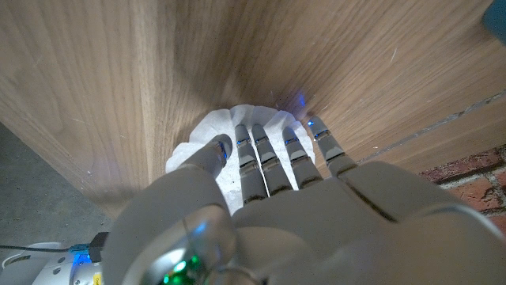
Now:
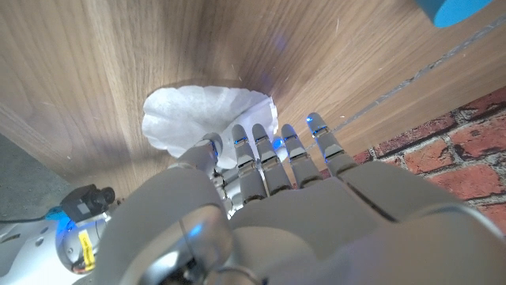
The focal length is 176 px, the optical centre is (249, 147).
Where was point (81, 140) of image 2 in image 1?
[104, 156]
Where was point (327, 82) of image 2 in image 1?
[368, 112]
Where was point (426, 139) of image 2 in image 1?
[465, 176]
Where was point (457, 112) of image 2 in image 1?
[503, 149]
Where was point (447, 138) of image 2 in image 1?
[492, 178]
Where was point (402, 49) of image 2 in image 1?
[459, 82]
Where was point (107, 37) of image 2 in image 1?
[149, 58]
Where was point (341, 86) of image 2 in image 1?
[382, 117]
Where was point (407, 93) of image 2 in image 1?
[451, 127]
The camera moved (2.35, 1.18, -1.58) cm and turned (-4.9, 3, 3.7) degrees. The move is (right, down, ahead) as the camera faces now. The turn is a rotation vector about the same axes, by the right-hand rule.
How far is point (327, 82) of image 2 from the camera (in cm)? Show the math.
Same point in image 1: (368, 112)
Lens distortion: small, but non-square pixels can throw off triangulation
Depth by eye ≈ 21.3 cm
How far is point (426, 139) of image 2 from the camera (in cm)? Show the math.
Same point in image 1: (465, 176)
Lens distortion: small
Corrected for the turn = (465, 176) rotated by (4.9, -3, -3.7) degrees = (443, 147)
Parallax in x = 443 - 426 = 17 px
Pixels from centre = 443 - 249 = 194 px
Depth = (focal length * move right - pixels from centre * move ahead) / parallax = (176 * 2.35 - 194 * (-1.58)) / 17 = (413.6 - (-306.52)) / 17 = 720.12 / 17 = 42.4 cm
